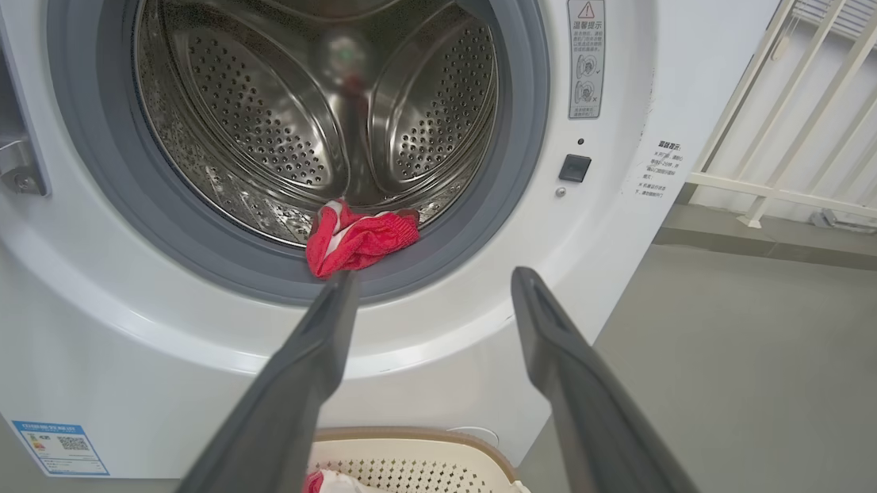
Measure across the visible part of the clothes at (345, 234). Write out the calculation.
True size ≈ 11.3 cm
Edges: (306, 246), (416, 215)
Size in pixels = sqrt((416 - 306)^2 + (246 - 215)^2) = 114 px
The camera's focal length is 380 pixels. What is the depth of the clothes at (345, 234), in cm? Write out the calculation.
Distance = focal length * true size / size in pixels = 380 * 11.3 / 114 = 37.7 cm
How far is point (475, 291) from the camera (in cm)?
39.0
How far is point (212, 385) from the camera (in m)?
0.377
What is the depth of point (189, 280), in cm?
33.4
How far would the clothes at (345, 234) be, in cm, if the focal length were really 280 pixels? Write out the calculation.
Distance = focal length * true size / size in pixels = 280 * 11.3 / 114 = 27.8 cm
